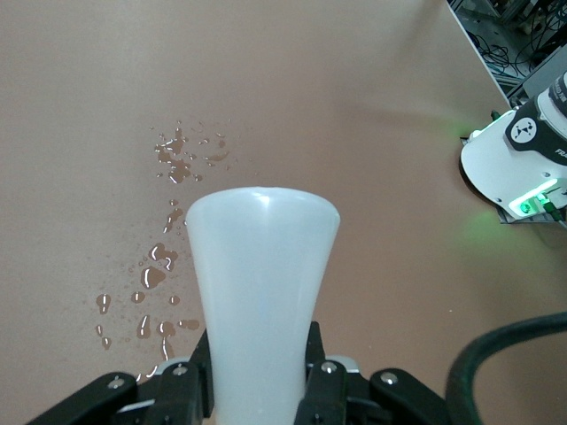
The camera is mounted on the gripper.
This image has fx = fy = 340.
Tell me if the whitish sauce bottle at (262, 249) is nearer to the camera than 29 centimeters. Return a boolean.
true
Tell me if point (177, 367) is nearer to the camera than 20 centimeters. Return a boolean.
true
Tell me if point (343, 100) is nearer to the camera than 43 centimeters. Return a boolean.
false
Tell me if point (167, 27) is nearer to the camera than 30 centimeters. Return a boolean.
false
Tell me if point (13, 179) is nearer to the camera than 20 centimeters. Return a boolean.
false
Tell me if point (158, 107) is nearer to the camera than 20 centimeters. Return a boolean.
false
